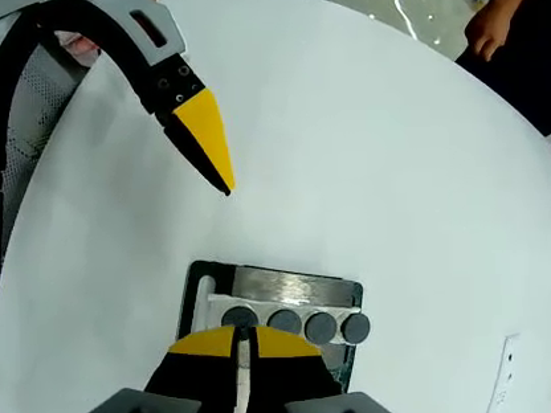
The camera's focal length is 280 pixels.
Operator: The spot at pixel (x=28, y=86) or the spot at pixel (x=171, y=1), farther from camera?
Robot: the spot at pixel (x=171, y=1)
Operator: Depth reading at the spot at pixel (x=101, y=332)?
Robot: 166mm
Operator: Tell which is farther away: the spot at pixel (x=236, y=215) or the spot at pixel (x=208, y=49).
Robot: the spot at pixel (x=208, y=49)
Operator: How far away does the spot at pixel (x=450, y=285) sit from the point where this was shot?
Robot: 248mm
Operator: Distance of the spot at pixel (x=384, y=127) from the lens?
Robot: 282mm
